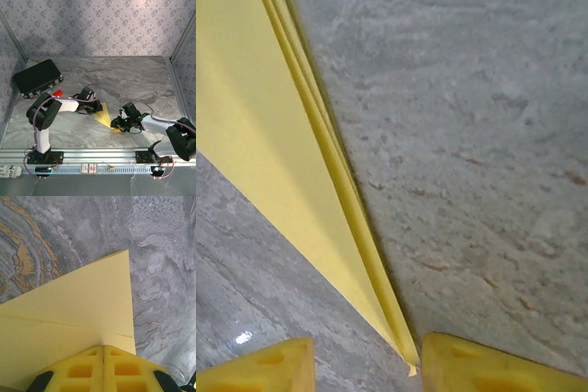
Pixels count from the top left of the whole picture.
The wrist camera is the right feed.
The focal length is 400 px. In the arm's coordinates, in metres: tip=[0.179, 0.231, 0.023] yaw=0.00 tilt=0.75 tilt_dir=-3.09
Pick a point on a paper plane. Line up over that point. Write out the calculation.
Paper plane: at (212, 94)
Spot straight below the gripper: (392, 334)
Offset right in the picture ≈ -0.067 m
Offset up in the picture ≈ 0.051 m
Picture right, in the arm's axes = (cos(yaw), sin(yaw)) = (cos(0.00), sin(0.00)) = (1.000, 0.000)
Picture up, in the arm's axes = (-sin(yaw), cos(yaw)) = (0.000, 1.000)
Move = offset right × picture right + offset up × picture up = -0.067 × (1.000, 0.000) + 0.051 × (0.000, 1.000) = (-0.067, 0.051) m
Target = tip + move = (0.179, 0.231) + (-0.067, 0.051) = (0.112, 0.282) m
Distance to move = √((-0.067)² + 0.051²) = 0.084 m
Lined up before the move (within 0.02 m)? 0.084 ≥ 0.02, so no
